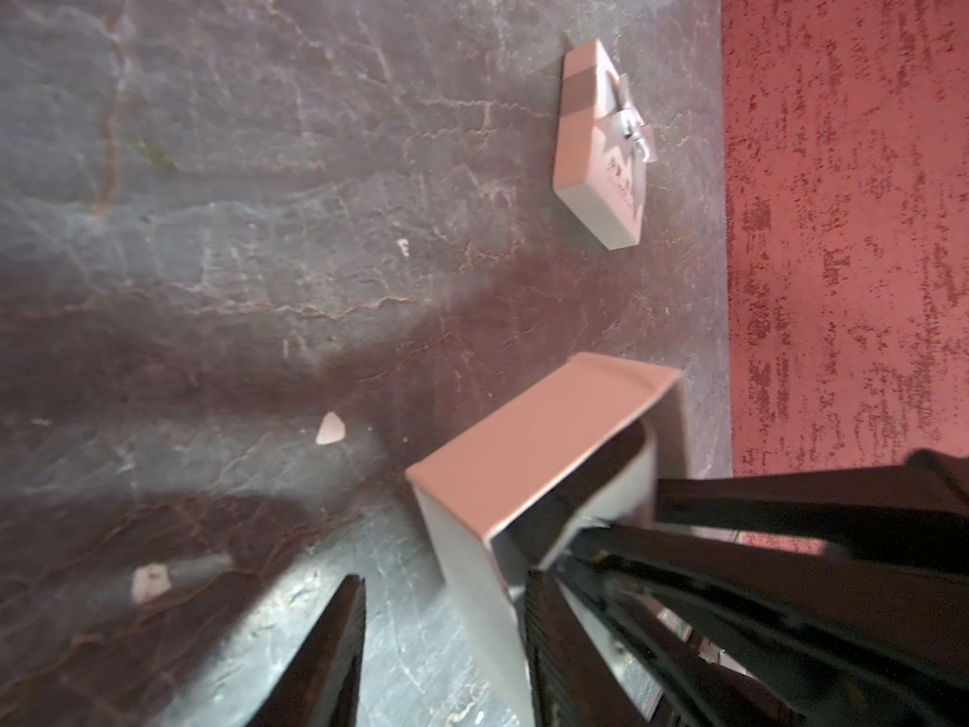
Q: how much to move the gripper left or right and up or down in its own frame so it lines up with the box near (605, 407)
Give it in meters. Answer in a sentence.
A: The gripper should go 0.042 m to the right and 0.029 m up.
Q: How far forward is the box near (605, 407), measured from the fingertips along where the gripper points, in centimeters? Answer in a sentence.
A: The along-axis distance from the fingertips to the box near (605, 407) works out to 2.9 cm.
